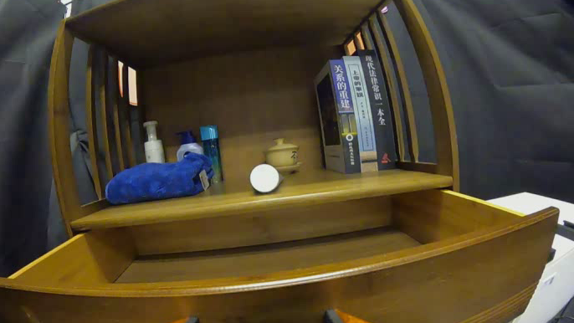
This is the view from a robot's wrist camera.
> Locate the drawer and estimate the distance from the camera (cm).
(x=269, y=299), 12.5 cm
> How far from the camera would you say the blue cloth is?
38.9 cm
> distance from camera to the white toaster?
The camera can't see the white toaster from here.
